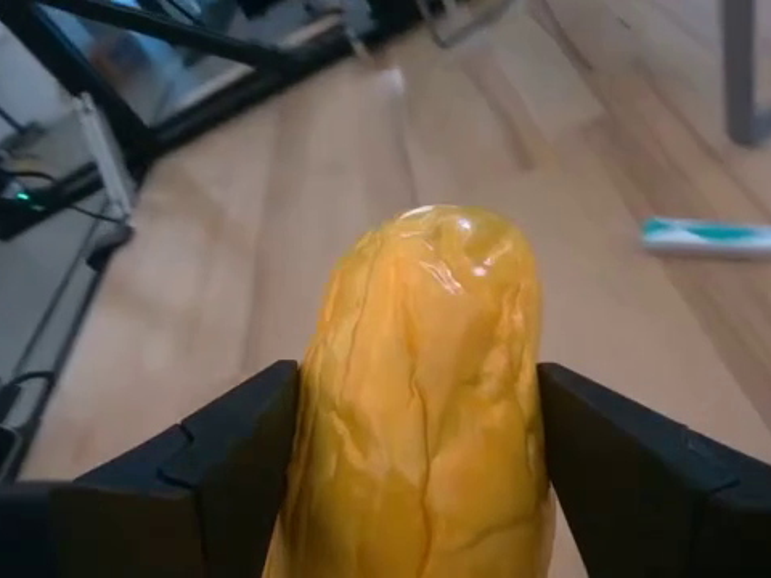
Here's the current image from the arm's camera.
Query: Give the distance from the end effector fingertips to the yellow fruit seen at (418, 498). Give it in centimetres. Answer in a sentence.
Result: The yellow fruit seen at (418, 498) sits 2.9 cm from the gripper's fingertips.
